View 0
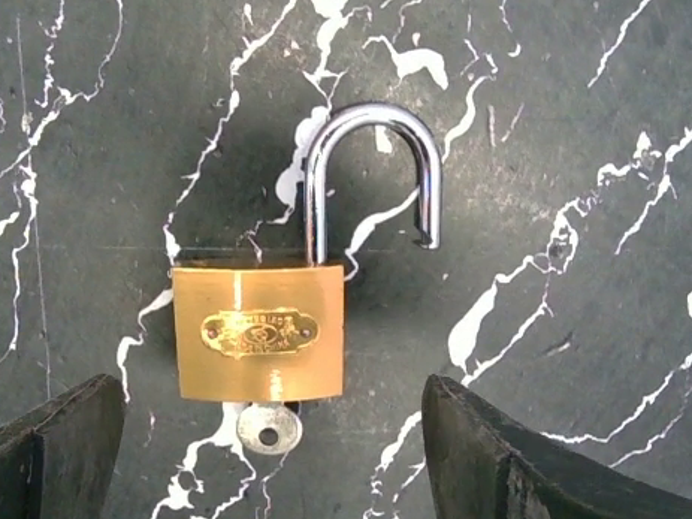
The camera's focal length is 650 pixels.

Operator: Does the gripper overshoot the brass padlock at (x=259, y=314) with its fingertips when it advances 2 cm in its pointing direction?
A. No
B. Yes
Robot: A
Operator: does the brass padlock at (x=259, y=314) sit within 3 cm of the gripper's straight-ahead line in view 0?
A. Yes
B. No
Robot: A
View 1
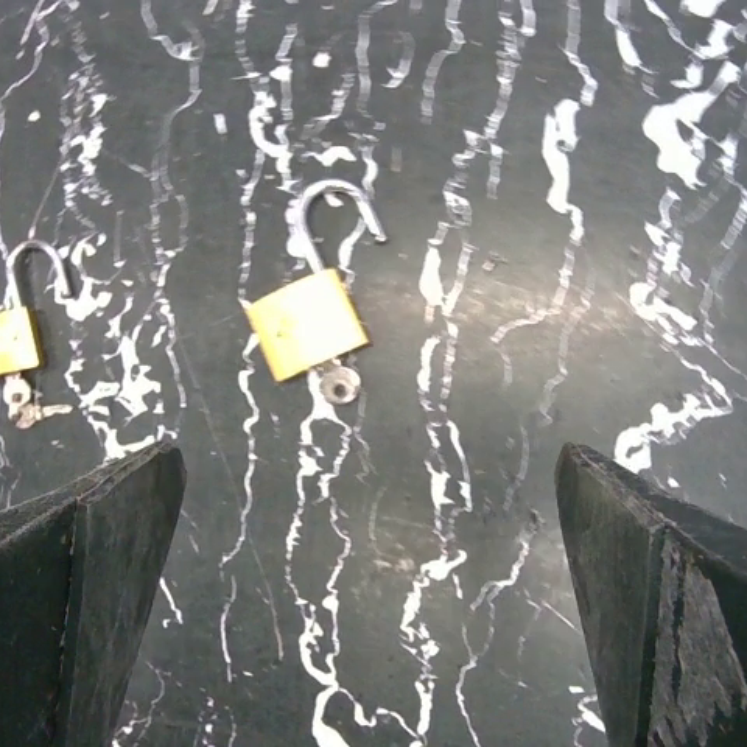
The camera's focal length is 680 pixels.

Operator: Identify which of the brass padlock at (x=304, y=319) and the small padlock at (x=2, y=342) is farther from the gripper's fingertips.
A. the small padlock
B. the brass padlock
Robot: A
